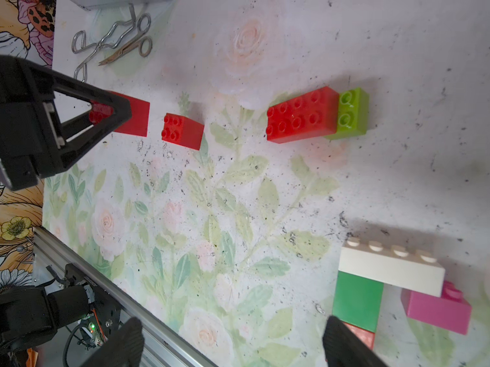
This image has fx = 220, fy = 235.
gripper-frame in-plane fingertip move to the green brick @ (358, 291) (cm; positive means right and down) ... (9.8, 4.8)
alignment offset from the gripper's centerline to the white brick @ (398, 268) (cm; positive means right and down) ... (11.9, 2.2)
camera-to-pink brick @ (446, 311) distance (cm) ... 14.5
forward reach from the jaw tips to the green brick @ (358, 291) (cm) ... 6.3
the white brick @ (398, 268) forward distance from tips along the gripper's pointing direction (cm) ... 5.9
